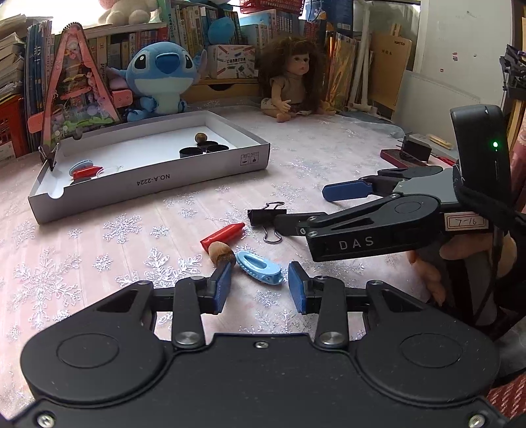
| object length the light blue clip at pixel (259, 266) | 4 centimetres. |
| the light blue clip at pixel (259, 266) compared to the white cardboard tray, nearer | The light blue clip. |
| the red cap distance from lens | 20 centimetres. |
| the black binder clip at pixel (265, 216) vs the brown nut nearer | The brown nut. |
